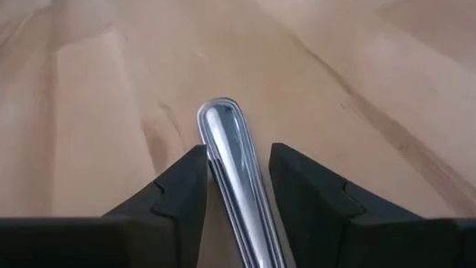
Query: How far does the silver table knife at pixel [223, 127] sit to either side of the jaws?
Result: Just about 0.8 cm to the left.
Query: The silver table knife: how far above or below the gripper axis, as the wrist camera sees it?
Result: You need 1.0 cm up.
